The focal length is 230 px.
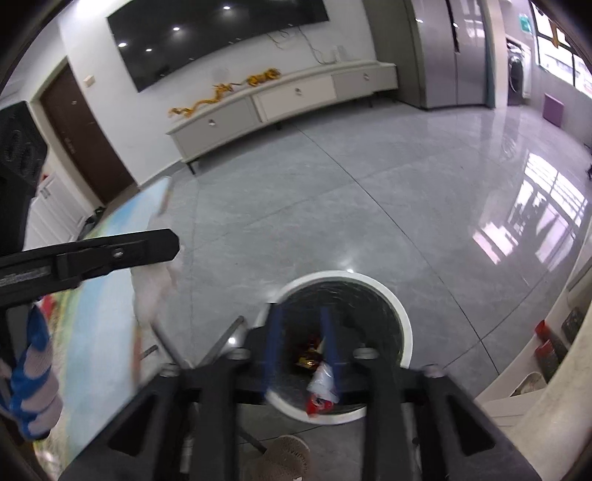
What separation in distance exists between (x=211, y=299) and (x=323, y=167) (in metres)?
0.80

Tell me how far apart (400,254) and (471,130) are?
1.26 meters

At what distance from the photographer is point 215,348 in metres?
0.61

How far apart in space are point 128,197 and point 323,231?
7.257 ft

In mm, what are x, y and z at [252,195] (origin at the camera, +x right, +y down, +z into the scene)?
(-240, -278, 1088)

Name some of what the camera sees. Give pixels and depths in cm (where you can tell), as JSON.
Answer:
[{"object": "red wrapper", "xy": [320, 392]}, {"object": "tissue", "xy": [155, 289]}, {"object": "bin", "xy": [344, 276], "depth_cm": 37.8}]

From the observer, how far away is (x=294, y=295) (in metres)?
0.40

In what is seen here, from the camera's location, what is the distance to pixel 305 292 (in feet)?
1.34

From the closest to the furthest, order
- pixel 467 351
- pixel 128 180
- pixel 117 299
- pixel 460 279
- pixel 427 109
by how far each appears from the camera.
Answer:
pixel 117 299, pixel 467 351, pixel 460 279, pixel 427 109, pixel 128 180

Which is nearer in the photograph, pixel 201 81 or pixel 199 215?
pixel 199 215

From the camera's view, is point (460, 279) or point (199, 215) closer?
point (460, 279)

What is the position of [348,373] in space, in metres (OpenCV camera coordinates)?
(0.018, 0.045, 0.076)

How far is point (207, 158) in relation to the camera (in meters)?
1.66

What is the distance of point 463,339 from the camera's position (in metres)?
0.45

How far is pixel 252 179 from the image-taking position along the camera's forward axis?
119.1 cm

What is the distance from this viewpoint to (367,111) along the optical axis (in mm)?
1504

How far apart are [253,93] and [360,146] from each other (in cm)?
82.6

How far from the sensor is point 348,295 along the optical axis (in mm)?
411
